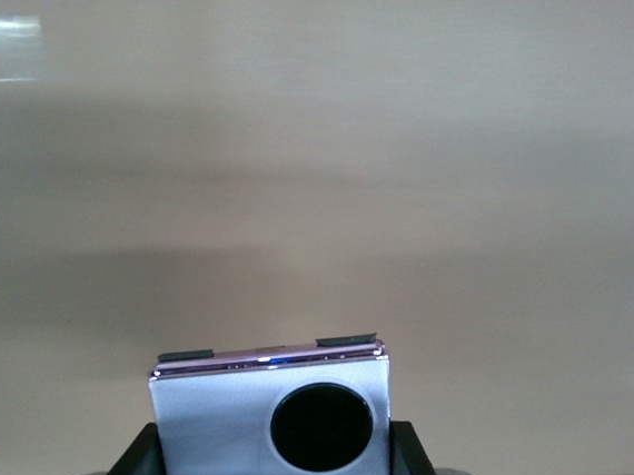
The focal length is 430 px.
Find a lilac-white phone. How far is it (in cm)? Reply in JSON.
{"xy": [273, 438], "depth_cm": 13.6}
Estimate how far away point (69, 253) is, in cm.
26.4
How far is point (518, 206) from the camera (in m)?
0.29
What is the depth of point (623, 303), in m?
0.34
